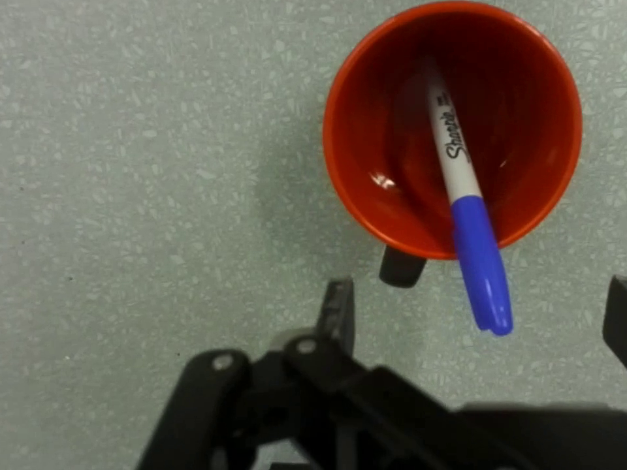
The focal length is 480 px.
With y pointing up, when moving the mouse from the pen cap at pixel (x=481, y=260) to the mug, is the vertical offset positive or negative?
positive
Working left-to-right across the frame, which of the pen cap at pixel (x=481, y=260) and the mug gets handled last, the mug or the pen cap at pixel (x=481, y=260)?
the pen cap
If the pen cap at pixel (x=481, y=260) were nudged slightly rightward in the image, would it get farther sideways from the mug?
yes
Which of the mug or the pen cap at pixel (x=481, y=260) survives longer if the picture is cropped downward from its top?
the pen cap
